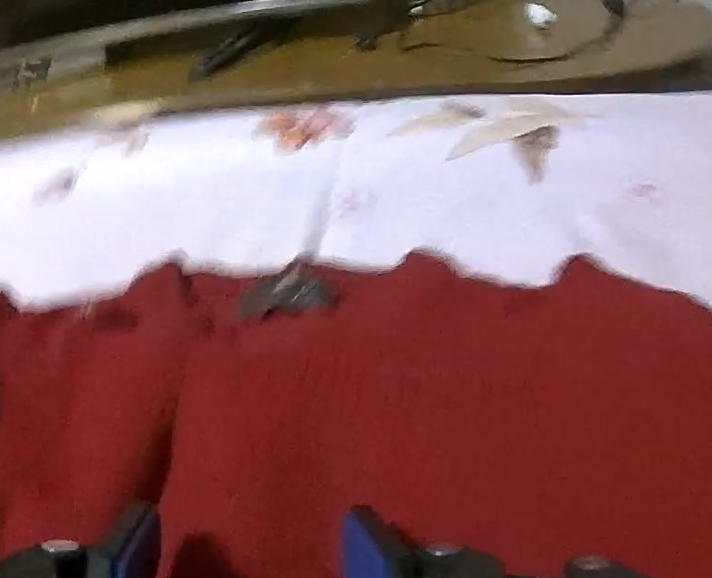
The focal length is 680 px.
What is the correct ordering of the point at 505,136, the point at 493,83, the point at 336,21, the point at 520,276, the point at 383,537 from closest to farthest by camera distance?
the point at 383,537, the point at 520,276, the point at 505,136, the point at 493,83, the point at 336,21

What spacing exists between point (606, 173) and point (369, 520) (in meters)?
0.298

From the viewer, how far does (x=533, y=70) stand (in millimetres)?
736

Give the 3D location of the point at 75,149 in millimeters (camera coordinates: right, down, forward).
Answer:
(-202, -106, 472)

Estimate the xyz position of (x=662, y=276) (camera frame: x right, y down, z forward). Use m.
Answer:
(0.138, -0.008, 0.290)

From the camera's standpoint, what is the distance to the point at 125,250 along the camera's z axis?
1.155 feet

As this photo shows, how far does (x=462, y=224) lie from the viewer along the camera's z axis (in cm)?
33.5

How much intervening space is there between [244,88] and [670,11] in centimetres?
65.5

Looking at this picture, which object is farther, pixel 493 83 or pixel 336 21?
pixel 336 21

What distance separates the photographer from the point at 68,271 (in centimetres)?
34.2

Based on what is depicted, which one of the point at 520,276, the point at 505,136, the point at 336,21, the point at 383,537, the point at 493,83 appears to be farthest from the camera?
the point at 336,21

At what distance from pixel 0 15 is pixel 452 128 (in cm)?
80.6

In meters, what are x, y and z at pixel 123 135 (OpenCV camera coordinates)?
(-0.166, -0.115, 0.479)

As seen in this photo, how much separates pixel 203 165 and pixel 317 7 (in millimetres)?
532

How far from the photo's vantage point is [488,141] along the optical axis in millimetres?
399

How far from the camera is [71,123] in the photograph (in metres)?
0.821

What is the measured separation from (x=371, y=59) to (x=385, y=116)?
0.400 metres

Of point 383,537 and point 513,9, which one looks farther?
point 513,9

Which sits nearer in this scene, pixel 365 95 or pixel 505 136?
pixel 505 136

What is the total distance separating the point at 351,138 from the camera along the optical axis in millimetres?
422

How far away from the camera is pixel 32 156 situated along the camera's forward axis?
0.480 metres

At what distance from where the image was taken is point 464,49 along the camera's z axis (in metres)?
0.804

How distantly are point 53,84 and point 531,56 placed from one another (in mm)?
687
